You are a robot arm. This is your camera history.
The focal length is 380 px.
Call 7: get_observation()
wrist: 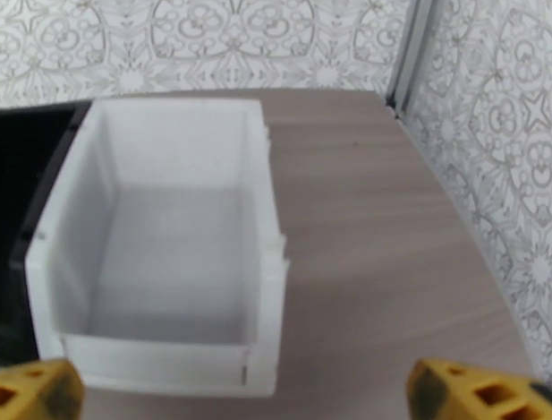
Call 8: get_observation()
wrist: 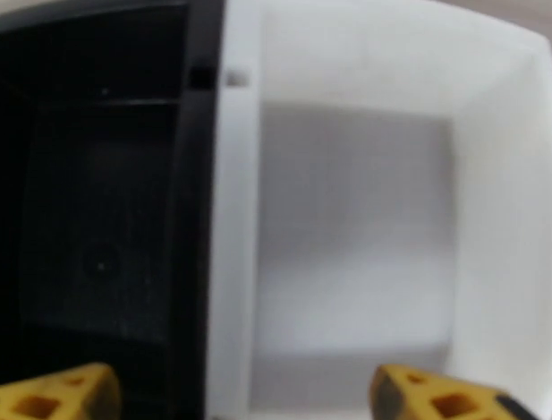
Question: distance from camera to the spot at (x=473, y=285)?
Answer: approximately 160 millimetres

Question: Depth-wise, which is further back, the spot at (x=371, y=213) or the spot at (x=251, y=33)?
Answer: the spot at (x=371, y=213)

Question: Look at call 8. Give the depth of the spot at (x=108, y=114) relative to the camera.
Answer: approximately 166 millimetres

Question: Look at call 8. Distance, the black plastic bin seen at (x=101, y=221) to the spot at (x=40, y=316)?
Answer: approximately 62 millimetres

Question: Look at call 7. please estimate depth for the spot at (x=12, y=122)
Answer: approximately 224 millimetres

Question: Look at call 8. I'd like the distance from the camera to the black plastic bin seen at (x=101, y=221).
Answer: approximately 162 millimetres

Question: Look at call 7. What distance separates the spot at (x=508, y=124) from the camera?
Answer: approximately 328 millimetres

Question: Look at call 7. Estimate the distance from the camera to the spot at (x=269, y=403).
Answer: approximately 190 millimetres

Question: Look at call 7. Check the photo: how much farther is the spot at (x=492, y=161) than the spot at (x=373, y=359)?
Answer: approximately 143 millimetres

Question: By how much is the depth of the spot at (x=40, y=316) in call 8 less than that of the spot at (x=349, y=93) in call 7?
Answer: 290 millimetres

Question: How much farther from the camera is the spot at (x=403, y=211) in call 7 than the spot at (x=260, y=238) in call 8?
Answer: 144 millimetres

